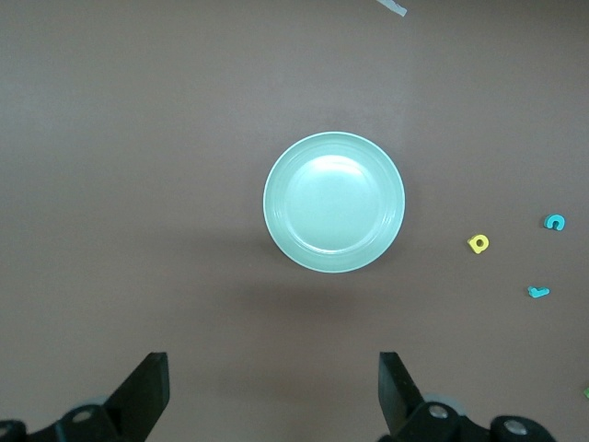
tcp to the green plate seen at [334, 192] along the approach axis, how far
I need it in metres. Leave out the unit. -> 0.358
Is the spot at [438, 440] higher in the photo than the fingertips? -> no
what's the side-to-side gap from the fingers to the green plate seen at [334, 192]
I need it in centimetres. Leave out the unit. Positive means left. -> -6.3
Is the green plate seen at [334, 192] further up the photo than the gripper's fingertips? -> yes
